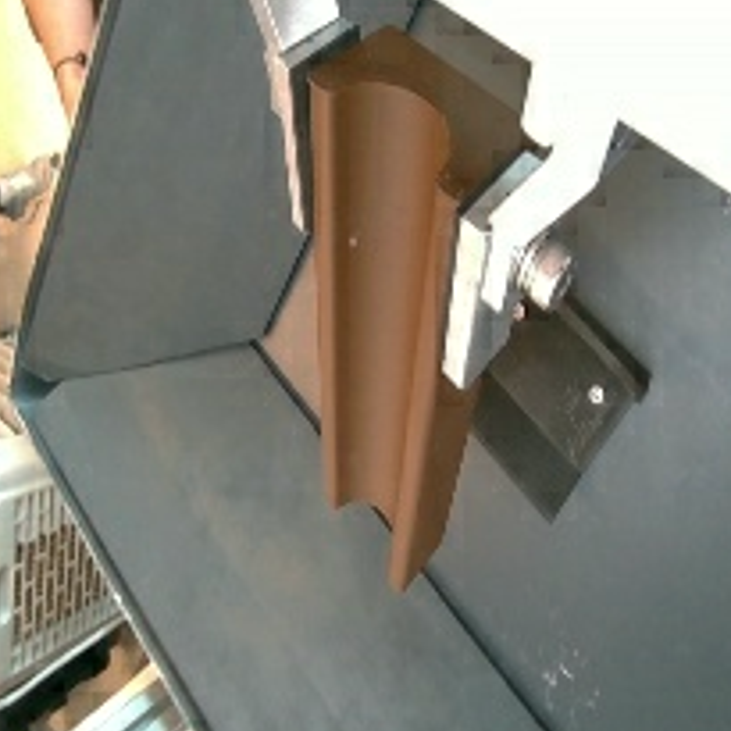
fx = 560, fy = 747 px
Estimate the extra distance from the camera to the spot at x=5, y=290 compared with the spot at x=590, y=265. [cm] Answer in JSON.

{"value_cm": 144.7}

What is the distance between the camera and the spot at x=229, y=529? [cm] Answer in JSON.

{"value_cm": 51.5}

Depth estimate for the spot at x=222, y=33, please. [cm] Answer in JSON.

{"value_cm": 45.3}

Determine the distance from the spot at x=48, y=294 to the spot at x=222, y=33. [cm] Answer in JSON.

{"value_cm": 25.1}

The spot at x=540, y=336 or the spot at x=48, y=294: which one is nearer the camera? Answer in JSON.

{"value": "spot at x=540, y=336"}

From the spot at x=590, y=265, how far is the spot at x=229, y=529? [cm] Answer in JSON.

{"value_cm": 35.5}

camera to the spot at x=297, y=8 distance pls
[cm] Answer in JSON.

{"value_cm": 12.9}

What distance is there between the spot at x=297, y=8 and the spot at x=540, y=336? [cm] Answer in JSON.

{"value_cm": 34.7}

